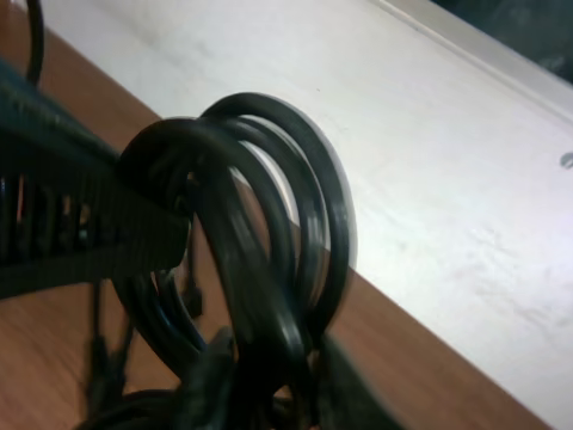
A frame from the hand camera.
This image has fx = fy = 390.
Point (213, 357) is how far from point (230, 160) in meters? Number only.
0.044
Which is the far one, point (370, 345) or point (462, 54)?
point (370, 345)
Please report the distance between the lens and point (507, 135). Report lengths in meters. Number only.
0.480
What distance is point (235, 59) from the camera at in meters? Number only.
0.628
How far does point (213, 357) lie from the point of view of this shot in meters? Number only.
0.076
